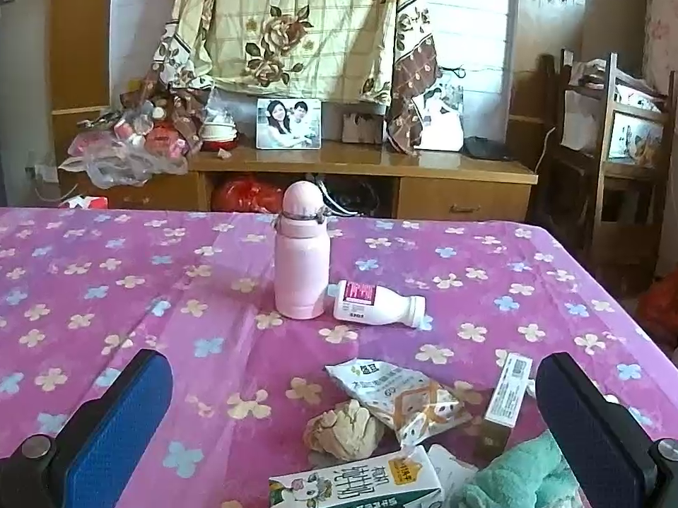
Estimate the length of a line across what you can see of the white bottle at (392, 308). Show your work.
True size ≈ 11.3 cm
Opposite edges: (333, 299), (425, 314)
Apparent size = √((425 − 333)² + (314 − 299)²) = 93 px
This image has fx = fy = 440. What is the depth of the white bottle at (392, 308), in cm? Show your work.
Distance from the camera = focal length × true size / apparent size = 440 × 11.3 / 93 = 53.5 cm
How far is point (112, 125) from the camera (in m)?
1.431
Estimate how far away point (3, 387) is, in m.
0.345
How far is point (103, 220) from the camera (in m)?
0.805
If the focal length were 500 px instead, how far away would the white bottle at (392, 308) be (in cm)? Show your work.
Distance from the camera = focal length × true size / apparent size = 500 × 11.3 / 93 = 60.8 cm
